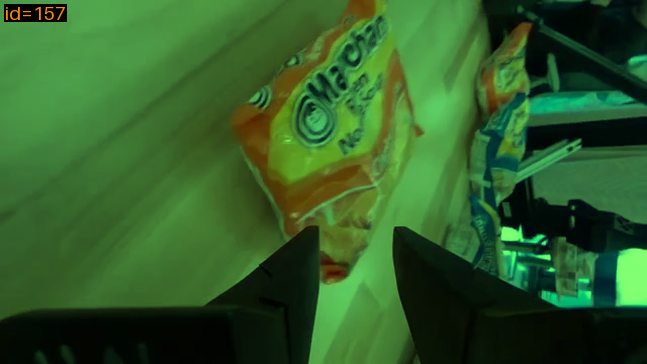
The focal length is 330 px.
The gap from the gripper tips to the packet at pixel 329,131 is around 5.1 centimeters.
